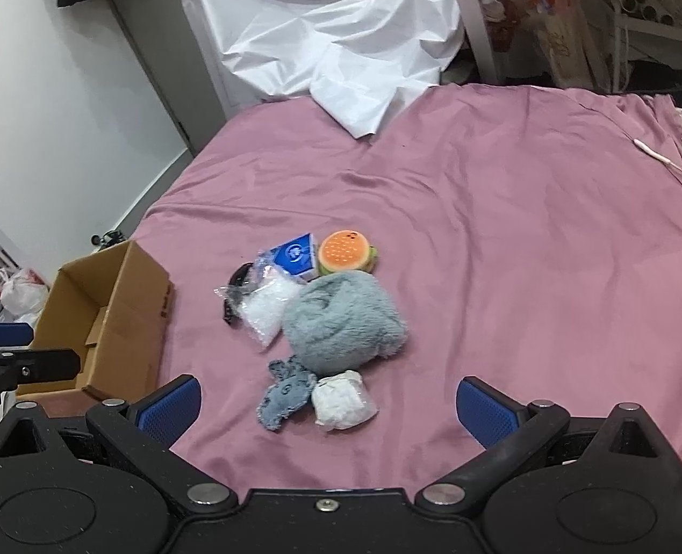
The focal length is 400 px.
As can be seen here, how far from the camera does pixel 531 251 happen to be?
367 millimetres

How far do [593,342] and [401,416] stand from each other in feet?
0.581

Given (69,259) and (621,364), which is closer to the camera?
(621,364)

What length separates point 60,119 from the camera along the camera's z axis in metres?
1.199

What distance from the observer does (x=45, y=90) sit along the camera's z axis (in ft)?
3.611

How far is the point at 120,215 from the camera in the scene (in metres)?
1.549

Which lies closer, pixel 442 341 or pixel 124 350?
pixel 442 341

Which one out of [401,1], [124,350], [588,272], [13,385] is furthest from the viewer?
[401,1]

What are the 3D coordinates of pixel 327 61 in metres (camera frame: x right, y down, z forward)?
(-0.025, -0.452, 0.756)

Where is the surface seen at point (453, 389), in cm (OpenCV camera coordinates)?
(8.9, 8.8, 30.1)

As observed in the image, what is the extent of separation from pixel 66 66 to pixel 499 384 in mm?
1742

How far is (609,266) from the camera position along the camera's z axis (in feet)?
1.088

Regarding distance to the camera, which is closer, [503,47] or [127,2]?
[503,47]

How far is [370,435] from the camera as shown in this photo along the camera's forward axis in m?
0.300

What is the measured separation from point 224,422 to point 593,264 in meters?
0.390

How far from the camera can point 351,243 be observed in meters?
0.408

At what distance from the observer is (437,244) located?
40.9 centimetres

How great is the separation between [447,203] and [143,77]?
66.18 inches

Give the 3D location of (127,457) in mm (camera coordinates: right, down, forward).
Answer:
(-40, 34, 62)

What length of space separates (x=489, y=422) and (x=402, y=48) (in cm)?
80.9

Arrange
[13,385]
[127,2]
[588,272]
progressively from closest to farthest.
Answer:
[13,385]
[588,272]
[127,2]

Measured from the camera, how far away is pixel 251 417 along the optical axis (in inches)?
13.61

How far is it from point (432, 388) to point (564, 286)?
159mm
